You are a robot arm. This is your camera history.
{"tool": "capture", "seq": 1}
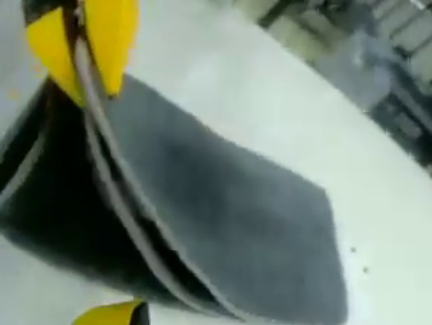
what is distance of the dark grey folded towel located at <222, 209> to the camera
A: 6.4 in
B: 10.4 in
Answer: B: 10.4 in
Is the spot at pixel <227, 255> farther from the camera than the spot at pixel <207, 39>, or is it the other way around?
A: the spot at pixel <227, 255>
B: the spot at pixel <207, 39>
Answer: B: the spot at pixel <207, 39>
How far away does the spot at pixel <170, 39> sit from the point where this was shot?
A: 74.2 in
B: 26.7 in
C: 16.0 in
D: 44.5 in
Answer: C: 16.0 in
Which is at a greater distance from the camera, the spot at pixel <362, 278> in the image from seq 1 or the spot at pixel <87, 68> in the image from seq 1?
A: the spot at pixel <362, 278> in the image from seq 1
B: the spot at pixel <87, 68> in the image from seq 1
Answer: A: the spot at pixel <362, 278> in the image from seq 1
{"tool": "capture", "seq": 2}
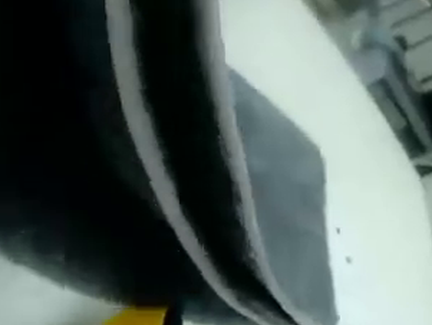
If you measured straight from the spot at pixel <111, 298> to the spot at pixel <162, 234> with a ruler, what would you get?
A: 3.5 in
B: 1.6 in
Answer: B: 1.6 in
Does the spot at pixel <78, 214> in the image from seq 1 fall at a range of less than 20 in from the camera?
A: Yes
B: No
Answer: A: Yes
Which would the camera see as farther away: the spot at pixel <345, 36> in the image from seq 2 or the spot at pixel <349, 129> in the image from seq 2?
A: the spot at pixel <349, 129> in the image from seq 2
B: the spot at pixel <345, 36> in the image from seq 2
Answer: B: the spot at pixel <345, 36> in the image from seq 2
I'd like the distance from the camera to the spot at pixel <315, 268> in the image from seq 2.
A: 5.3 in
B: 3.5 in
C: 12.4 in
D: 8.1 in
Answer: D: 8.1 in
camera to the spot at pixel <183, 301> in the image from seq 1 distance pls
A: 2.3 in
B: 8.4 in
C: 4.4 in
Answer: B: 8.4 in
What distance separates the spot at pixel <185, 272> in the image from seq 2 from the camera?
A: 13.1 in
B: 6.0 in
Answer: B: 6.0 in
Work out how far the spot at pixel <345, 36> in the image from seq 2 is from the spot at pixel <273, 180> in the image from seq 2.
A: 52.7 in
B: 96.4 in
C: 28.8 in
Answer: B: 96.4 in
